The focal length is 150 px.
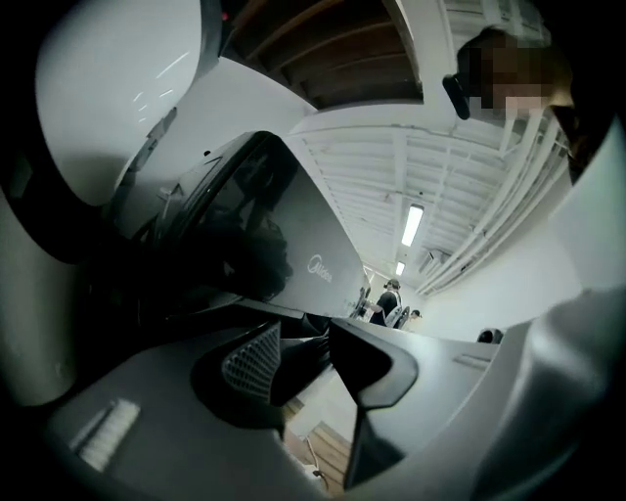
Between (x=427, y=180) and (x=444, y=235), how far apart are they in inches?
49.94

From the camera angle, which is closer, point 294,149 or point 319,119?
point 319,119

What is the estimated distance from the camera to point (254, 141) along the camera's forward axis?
0.072 m

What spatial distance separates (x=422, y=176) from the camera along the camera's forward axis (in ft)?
5.233

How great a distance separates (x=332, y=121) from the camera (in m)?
1.424

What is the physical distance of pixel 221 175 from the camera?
66mm

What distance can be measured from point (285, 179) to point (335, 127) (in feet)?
6.598

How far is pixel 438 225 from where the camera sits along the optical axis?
2.096m

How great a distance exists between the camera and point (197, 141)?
0.891 m

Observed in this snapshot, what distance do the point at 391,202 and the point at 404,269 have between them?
3.170 meters

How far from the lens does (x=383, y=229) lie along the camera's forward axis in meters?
3.380

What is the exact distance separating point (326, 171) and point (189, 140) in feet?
8.004

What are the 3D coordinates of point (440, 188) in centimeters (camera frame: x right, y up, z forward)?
(161.1, 74.9, 139.2)

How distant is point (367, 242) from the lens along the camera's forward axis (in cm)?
452.0

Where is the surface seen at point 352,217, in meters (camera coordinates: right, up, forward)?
(1.144, 0.839, 3.825)

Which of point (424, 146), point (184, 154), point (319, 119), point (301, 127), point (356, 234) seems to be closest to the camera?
point (184, 154)

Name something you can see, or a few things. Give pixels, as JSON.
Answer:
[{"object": "dark washing machine", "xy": [294, 236]}]

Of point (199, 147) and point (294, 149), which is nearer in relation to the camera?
point (199, 147)
